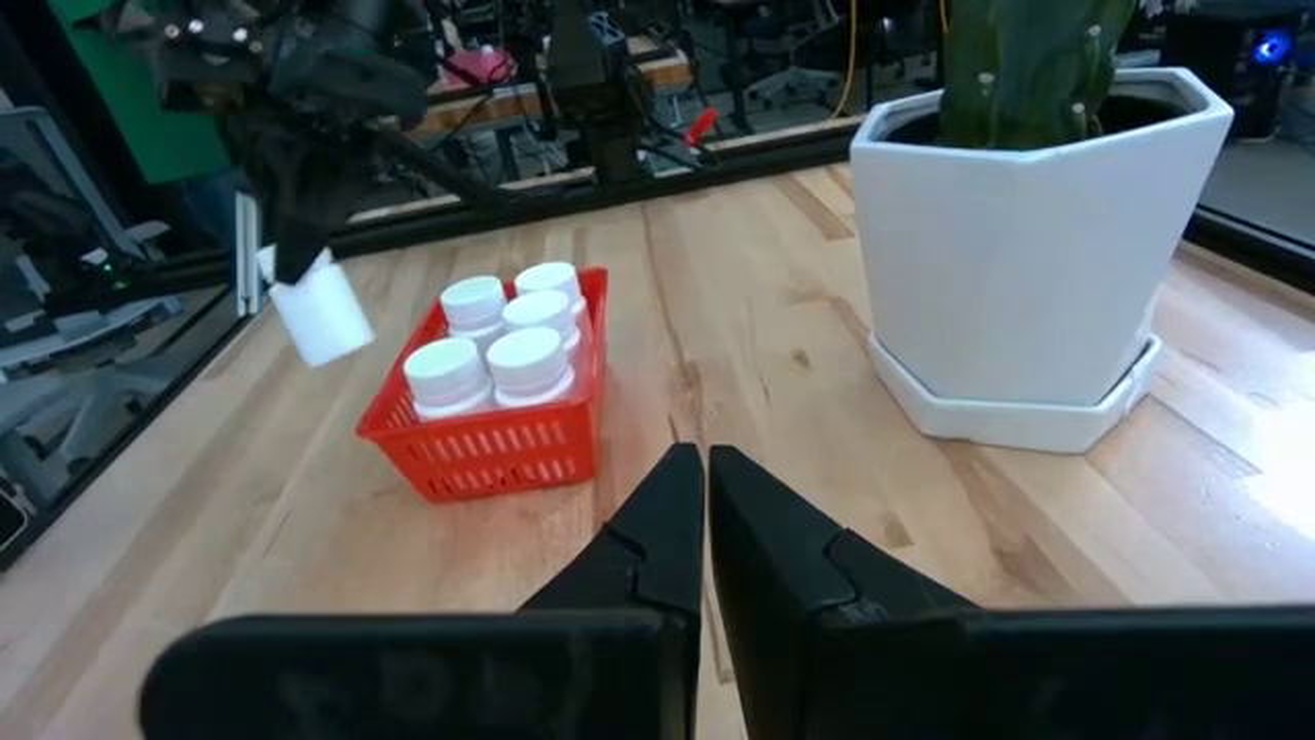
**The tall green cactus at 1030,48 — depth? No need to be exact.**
Estimated at 24 centimetres.

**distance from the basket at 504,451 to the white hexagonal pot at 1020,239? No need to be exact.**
They're about 23 centimetres apart.

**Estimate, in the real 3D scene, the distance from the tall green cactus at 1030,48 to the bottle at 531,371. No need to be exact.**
Just about 24 centimetres.

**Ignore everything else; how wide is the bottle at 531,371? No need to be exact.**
The bottle at 531,371: about 3 centimetres.

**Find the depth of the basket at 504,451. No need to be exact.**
31 centimetres, roughly.

